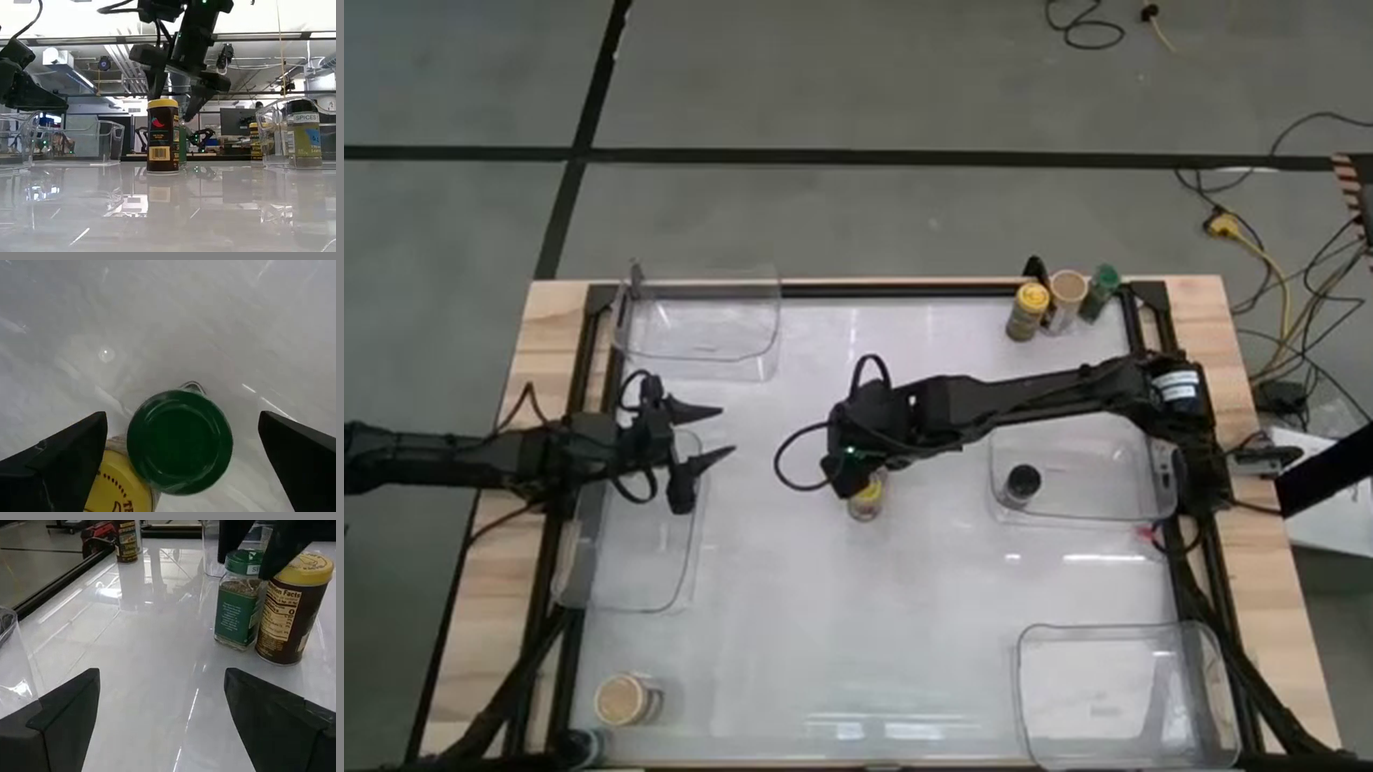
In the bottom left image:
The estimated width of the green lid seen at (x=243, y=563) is thirty-three millimetres.
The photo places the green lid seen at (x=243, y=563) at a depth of two hundred forty-four millimetres.
